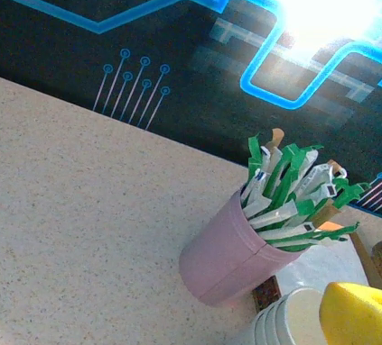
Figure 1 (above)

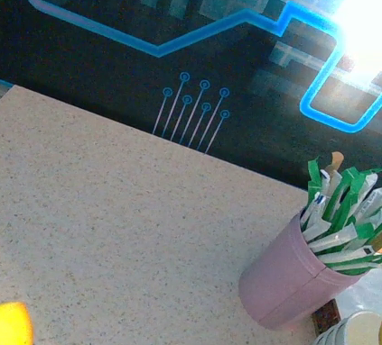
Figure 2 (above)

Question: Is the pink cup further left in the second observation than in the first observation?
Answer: no

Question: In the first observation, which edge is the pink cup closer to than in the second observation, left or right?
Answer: left

